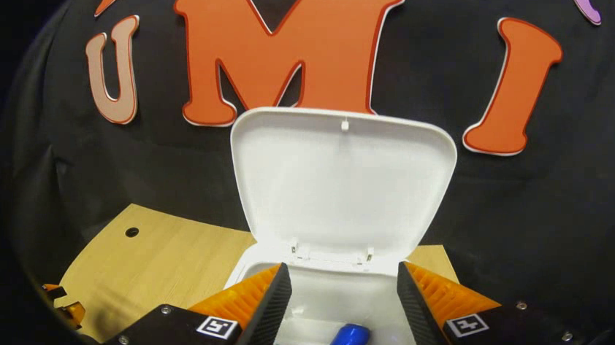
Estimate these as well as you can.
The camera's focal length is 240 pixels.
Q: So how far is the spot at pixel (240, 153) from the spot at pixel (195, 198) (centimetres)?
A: 40.8
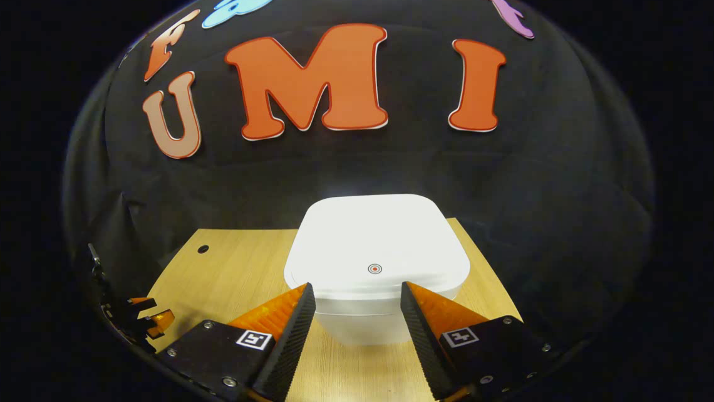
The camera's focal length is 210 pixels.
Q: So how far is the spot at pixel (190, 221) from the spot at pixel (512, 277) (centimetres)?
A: 132.9
